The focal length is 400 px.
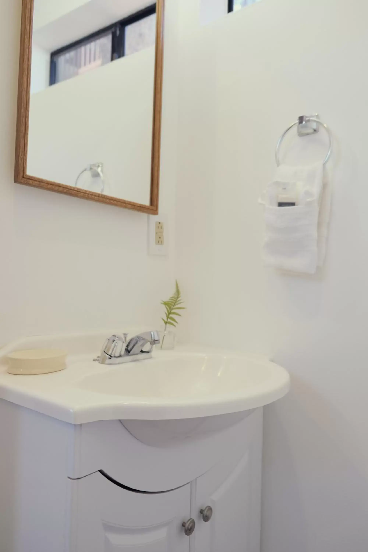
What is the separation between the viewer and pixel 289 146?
1.13 metres

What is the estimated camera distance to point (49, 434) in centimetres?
69

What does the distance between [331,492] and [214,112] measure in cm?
117

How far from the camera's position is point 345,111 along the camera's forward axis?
103 cm

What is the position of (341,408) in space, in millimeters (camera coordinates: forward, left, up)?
(1014, -403, -338)

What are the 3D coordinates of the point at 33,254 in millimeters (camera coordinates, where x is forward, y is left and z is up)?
(973, 369, 53)

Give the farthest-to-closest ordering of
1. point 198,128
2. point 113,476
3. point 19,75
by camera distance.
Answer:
point 198,128, point 19,75, point 113,476

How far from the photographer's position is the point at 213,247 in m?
1.28

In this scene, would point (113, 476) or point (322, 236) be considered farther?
point (322, 236)

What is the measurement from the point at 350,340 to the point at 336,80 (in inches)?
26.9

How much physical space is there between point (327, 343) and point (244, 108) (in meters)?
0.75

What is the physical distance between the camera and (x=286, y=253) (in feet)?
3.43

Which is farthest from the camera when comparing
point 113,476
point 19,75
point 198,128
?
point 198,128

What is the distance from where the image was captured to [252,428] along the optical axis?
1024mm

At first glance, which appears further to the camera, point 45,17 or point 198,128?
point 198,128

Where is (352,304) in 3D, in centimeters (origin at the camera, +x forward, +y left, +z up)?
(100, -43, -7)

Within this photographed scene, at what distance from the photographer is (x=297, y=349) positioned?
1.09m

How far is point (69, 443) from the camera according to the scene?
649 millimetres

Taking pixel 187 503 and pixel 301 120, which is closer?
pixel 187 503

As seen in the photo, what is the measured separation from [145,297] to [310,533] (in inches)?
31.4

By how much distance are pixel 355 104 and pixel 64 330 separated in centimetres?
96

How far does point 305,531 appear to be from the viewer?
1055mm

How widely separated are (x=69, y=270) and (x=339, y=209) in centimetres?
73
